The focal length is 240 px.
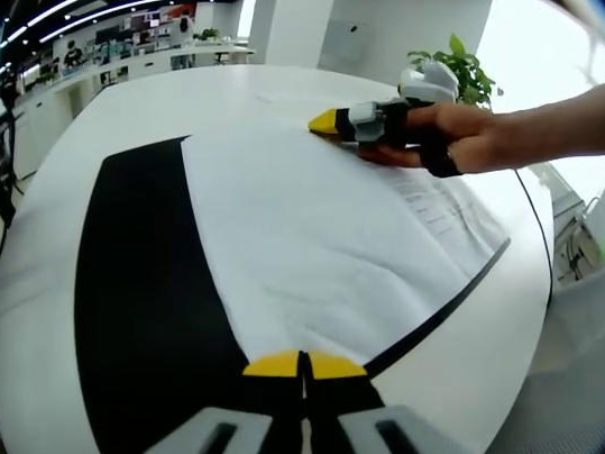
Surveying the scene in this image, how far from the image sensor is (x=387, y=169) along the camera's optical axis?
27.4 cm

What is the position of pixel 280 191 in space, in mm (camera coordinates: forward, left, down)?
(209, 20, -32)

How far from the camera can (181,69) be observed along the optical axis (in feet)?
10.08

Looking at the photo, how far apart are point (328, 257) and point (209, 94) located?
0.45 metres

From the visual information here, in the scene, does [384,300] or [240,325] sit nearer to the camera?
[240,325]

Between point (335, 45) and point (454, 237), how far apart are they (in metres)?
3.58

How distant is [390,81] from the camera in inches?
91.26

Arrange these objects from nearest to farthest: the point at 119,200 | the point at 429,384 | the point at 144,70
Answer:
the point at 429,384 < the point at 119,200 < the point at 144,70

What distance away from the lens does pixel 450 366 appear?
0.12m

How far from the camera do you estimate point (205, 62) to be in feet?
11.64

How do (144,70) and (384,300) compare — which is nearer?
(384,300)

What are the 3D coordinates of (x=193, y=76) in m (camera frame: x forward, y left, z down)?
(0.575, 0.336, -0.476)

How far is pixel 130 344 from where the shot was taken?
97 millimetres

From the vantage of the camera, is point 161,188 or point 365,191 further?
point 365,191

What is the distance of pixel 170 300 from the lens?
12.4cm

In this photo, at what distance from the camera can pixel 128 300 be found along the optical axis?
115 mm

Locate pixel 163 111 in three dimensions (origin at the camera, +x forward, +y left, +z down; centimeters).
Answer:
(33.5, 24.8, -21.2)

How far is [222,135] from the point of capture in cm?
27.9

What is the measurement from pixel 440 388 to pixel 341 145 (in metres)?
0.28

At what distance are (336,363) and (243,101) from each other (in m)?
0.45

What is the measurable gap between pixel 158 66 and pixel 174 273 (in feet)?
7.39

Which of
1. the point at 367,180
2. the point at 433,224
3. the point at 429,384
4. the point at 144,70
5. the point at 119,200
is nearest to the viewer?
the point at 429,384

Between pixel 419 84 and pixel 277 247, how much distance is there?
23.3cm
